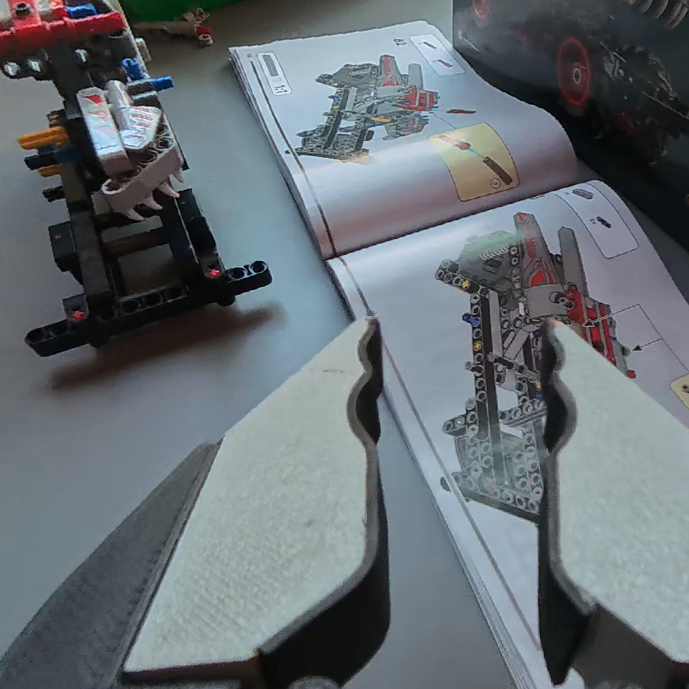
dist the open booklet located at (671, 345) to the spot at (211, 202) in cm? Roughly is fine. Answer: 22 centimetres.
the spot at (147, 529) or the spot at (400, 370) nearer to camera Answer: The spot at (147, 529).
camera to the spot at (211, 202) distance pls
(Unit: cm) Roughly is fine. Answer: 30 centimetres.
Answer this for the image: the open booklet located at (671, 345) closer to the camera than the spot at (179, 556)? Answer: No.
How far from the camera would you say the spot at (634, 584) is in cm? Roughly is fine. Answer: 6 centimetres.
